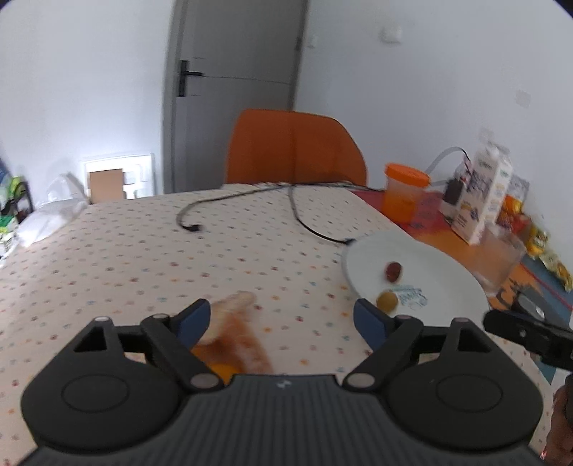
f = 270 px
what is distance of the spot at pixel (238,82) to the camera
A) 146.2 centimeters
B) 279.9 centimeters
A)
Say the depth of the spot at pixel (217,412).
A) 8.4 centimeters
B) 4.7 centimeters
B)
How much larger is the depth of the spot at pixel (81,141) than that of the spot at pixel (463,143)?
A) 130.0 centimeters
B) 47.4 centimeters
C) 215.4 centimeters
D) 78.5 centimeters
B)
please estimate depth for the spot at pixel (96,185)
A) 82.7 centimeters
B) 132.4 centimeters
B)
